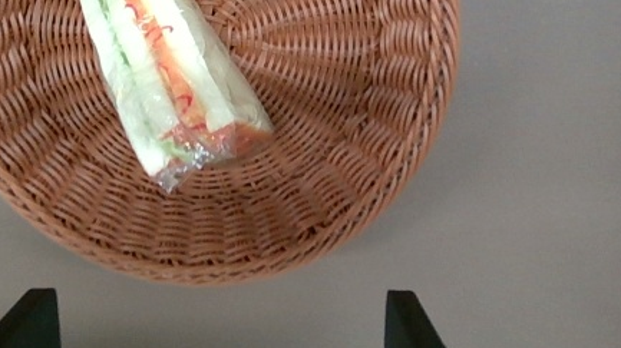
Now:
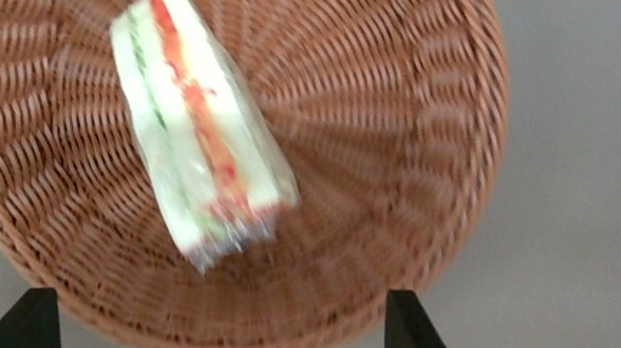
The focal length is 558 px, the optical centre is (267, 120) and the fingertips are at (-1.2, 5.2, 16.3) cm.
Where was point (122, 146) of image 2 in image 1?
[103, 92]
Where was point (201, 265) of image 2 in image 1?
[168, 186]
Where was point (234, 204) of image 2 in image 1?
[192, 129]
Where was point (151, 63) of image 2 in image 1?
[113, 7]
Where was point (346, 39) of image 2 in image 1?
out of view
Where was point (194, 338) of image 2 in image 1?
[185, 260]
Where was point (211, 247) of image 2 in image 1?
[175, 168]
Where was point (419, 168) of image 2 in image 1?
[383, 85]
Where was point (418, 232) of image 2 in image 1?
[384, 146]
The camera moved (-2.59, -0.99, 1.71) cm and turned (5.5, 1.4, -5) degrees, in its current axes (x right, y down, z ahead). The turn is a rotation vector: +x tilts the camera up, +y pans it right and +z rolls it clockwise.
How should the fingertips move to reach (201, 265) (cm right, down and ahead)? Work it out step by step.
Match in image 1: (168, 186)
Lens distortion: small
Corrected for the turn = (168, 186) rotated by (-5.5, -1.4, 5) degrees = (144, 232)
Shift in x = 144 - 201 = -57 px
Pixels from centre = 144 - 267 = -123 px
Depth = (focal length * move right - pixels from centre * move ahead) / shift = (558 * (-2.59) - (-123) * 1.71) / (-57) = (-1445.22 - (-210.33)) / (-57) = -1234.89 / (-57) = 21.7 cm
Right of the camera = (x - centre x) * depth / focal length = (201 - 267) * 21.7 / 558 = -2.6 cm
Down from the camera = (y - centre y) * depth / focal length = (265 - 120) * 21.7 / 558 = 5.6 cm
Offset = (right, down, depth) - fingertips = (-2.6, 5.6, 21.7) - (-1.2, 5.2, 16.3) = (-1.4, 0.4, 5.4) cm
Would the fingertips close on that exact spot? no
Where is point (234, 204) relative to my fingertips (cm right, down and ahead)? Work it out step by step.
Match in image 1: (192, 129)
Lens distortion: small
Corrected for the turn = (192, 129) rotated by (-5.5, -1.4, 5) degrees = (175, 176)
Shift in x = 175 - 234 = -59 px
Pixels from centre = 175 - 267 = -92 px
Depth = (focal length * move right - pixels from centre * move ahead) / shift = (558 * (-2.59) - (-92) * 1.71) / (-59) = (-1445.22 - (-157.32)) / (-59) = -1287.9 / (-59) = 21.8 cm
Right of the camera = (x - centre x) * depth / focal length = (234 - 267) * 21.8 / 558 = -1.3 cm
Down from the camera = (y - centre y) * depth / focal length = (204 - 120) * 21.8 / 558 = 3.3 cm
Offset = (right, down, depth) - fingertips = (-1.3, 3.3, 21.8) - (-1.2, 5.2, 16.3) = (-0.1, -1.9, 5.5) cm
Would the fingertips close on that exact spot? no
